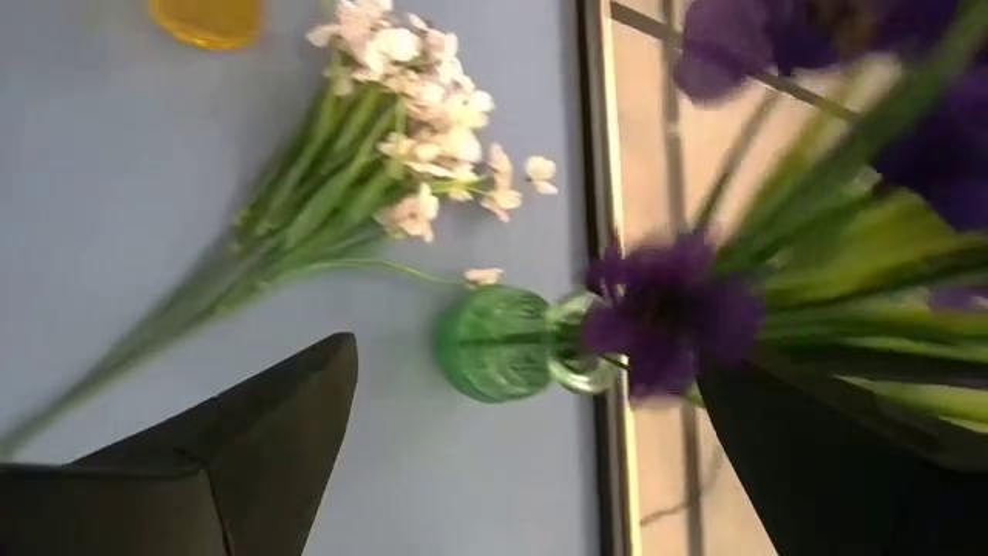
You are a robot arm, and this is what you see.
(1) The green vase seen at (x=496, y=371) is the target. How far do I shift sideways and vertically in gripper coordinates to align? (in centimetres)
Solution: left: 0.8 cm, down: 9.4 cm
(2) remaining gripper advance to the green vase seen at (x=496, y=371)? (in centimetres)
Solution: 14.8 cm
